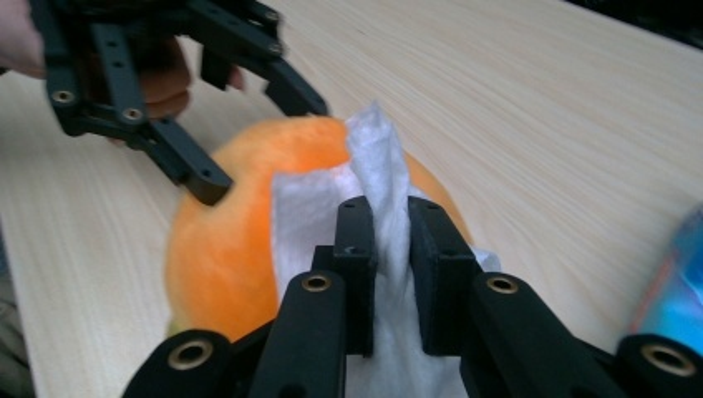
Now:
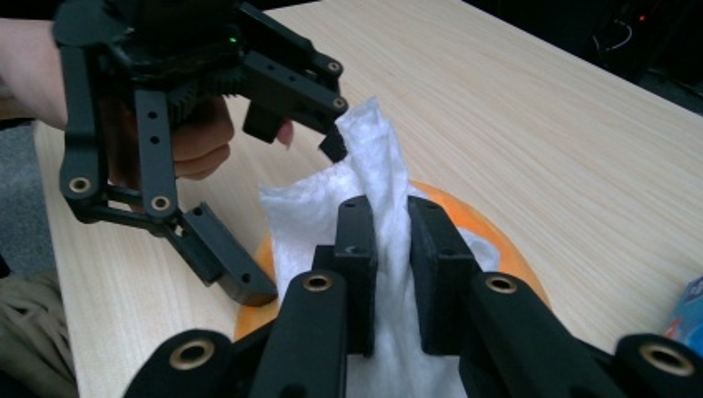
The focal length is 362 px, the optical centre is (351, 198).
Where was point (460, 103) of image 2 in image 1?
[436, 56]
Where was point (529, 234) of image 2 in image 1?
[514, 182]
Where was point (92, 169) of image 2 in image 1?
moved
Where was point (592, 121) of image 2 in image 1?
[577, 63]
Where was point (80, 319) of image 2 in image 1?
[33, 308]
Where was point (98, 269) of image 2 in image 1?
[52, 255]
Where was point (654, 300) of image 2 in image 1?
[648, 239]
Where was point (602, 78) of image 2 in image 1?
[587, 19]
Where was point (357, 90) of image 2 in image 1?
[326, 51]
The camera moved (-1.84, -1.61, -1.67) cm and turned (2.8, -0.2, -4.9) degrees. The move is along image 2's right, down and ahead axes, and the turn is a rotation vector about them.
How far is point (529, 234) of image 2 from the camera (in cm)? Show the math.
Same point in image 1: (514, 182)
Lens distortion: small
Corrected for the turn = (514, 182) rotated by (-2.8, 0.2, 4.9) degrees = (516, 214)
Disparity in y = 214 - 234 = -20 px
Pixels from centre = 214 - 198 = 16 px
Depth = (focal length * move down - pixels from centre * move ahead) / disparity = (362 * (-1.61) - 16 * (-1.67)) / (-20) = (-582.82 - (-26.72)) / (-20) = -556.1 / (-20) = 27.8 cm
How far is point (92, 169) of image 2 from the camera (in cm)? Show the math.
Same point in image 1: it moved, so can't triangulate
Estimated depth ~ 12.0 cm
